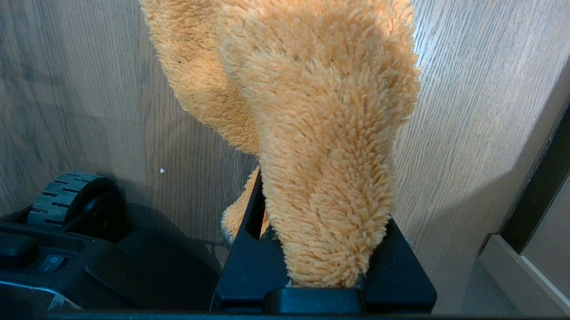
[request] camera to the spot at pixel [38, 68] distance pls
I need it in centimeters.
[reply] I'd say 42.9cm.
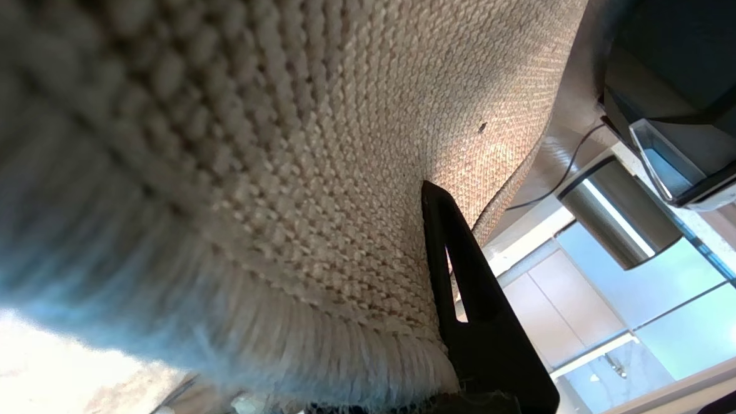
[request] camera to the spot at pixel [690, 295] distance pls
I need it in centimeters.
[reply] I'd say 205.8cm.
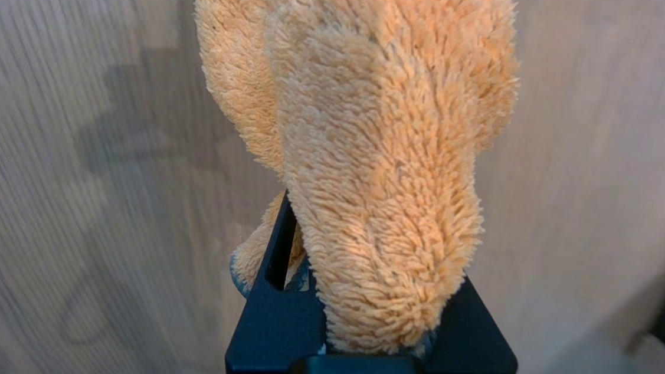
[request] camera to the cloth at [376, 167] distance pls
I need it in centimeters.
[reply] I'd say 6.8cm.
